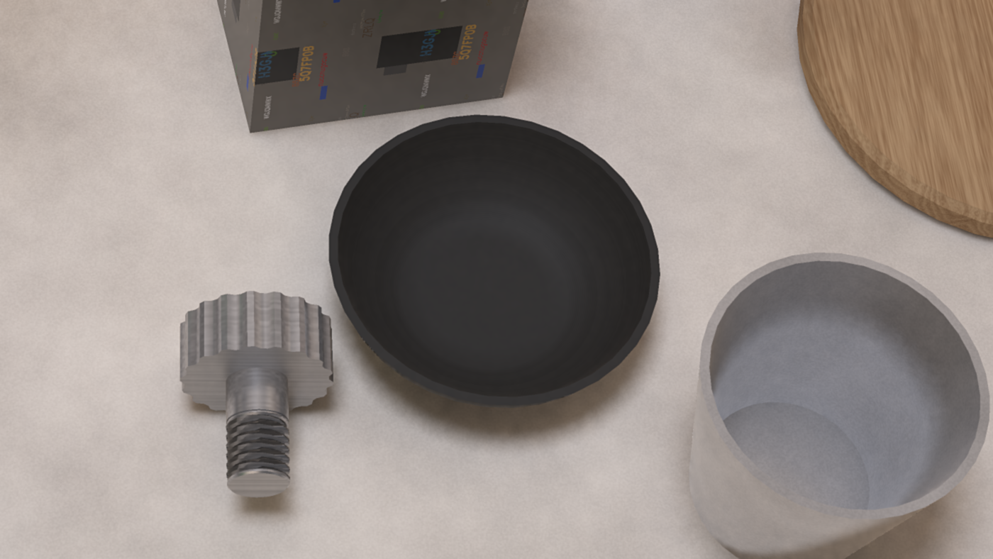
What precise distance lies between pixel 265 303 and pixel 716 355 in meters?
0.14

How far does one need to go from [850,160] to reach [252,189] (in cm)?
21.5

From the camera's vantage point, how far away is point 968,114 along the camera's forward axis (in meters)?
0.82

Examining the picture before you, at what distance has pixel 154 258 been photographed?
758mm

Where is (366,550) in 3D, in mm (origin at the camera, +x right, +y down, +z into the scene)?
(-41, 85, 718)

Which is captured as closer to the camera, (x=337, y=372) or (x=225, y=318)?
(x=225, y=318)

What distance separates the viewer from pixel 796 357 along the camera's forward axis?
74.3 centimetres

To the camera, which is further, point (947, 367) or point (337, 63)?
point (337, 63)

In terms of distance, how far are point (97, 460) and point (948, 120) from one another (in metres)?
0.33

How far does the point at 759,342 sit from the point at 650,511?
2.57 inches

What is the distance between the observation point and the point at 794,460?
0.75 m

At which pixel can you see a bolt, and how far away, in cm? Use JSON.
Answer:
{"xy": [256, 377], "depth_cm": 70.5}

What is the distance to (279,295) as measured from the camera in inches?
27.73

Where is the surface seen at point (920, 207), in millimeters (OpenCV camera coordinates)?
(150, -26, 808)

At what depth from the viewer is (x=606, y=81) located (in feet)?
2.69

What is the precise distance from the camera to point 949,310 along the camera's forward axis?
2.309 feet

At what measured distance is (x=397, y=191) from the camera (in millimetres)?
767

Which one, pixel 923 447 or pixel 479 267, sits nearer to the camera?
pixel 923 447
